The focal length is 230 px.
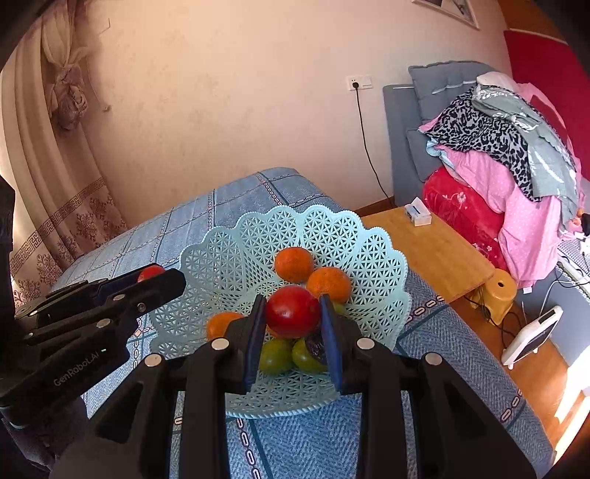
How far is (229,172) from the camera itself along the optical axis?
1.15m

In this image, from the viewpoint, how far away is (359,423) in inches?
4.43

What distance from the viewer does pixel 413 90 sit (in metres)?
1.02

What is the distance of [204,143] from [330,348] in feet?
3.91

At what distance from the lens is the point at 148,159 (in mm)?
963

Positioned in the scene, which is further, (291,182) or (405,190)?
(405,190)

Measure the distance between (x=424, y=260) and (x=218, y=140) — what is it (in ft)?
3.65

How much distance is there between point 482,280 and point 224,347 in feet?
2.97

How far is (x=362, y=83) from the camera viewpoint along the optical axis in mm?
1060

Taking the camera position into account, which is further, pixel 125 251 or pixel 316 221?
pixel 125 251

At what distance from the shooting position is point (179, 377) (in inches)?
2.47

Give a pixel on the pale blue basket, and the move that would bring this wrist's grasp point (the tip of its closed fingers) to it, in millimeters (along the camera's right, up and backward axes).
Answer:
(257,235), offset (-42, 45, -132)

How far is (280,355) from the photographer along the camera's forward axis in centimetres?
14.8

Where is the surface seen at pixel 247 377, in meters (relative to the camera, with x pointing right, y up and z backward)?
(-0.016, -0.047, -0.068)

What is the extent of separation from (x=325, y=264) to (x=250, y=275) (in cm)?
8.4

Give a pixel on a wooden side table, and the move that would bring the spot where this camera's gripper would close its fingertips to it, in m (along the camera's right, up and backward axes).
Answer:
(427, 240), offset (0.572, 0.050, -0.716)

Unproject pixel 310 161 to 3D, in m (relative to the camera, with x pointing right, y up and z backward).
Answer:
(0.101, 0.473, -1.251)

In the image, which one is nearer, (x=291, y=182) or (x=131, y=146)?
(x=291, y=182)

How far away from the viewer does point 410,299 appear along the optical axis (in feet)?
0.41

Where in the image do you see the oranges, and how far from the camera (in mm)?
[294, 264], 216 mm
